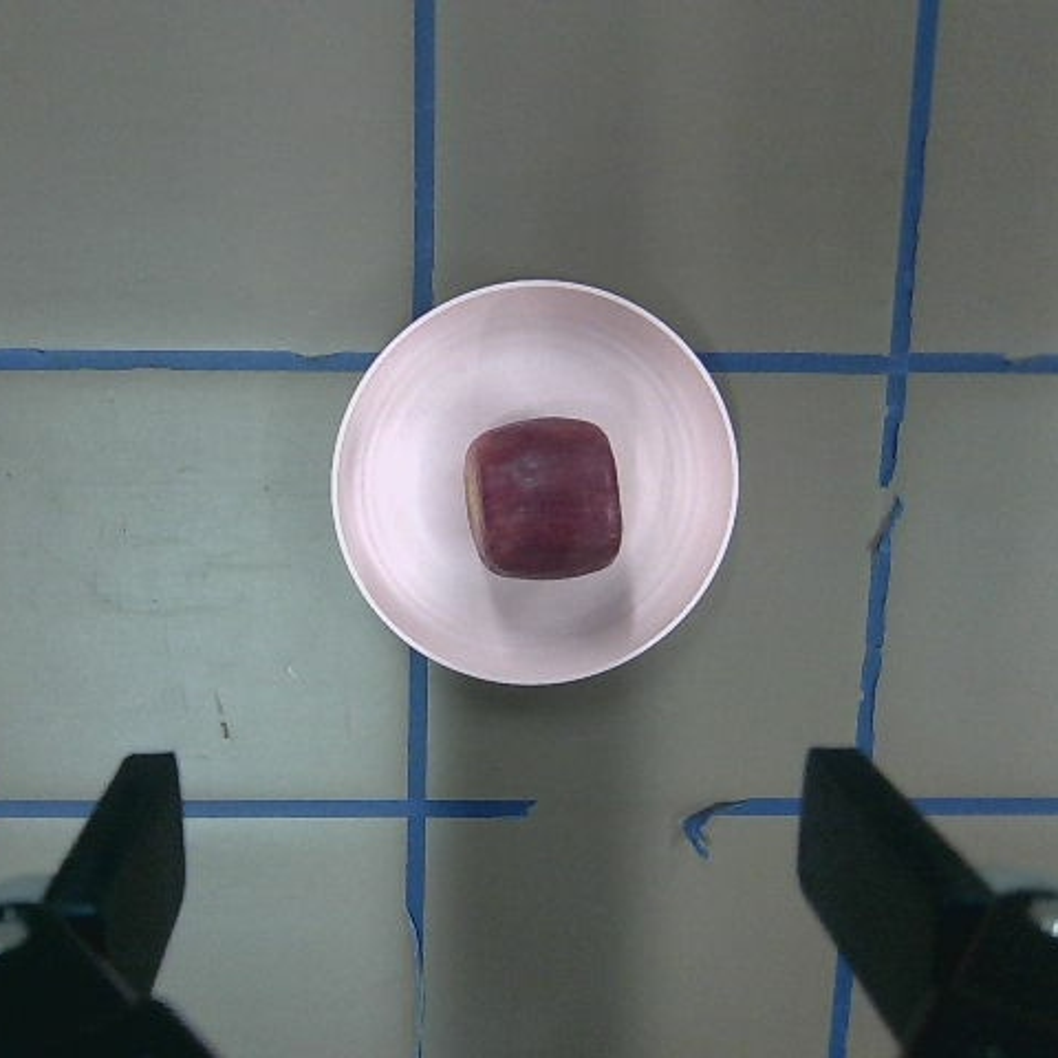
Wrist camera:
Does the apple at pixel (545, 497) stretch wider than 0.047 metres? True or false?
true
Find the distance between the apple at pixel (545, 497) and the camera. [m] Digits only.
0.439
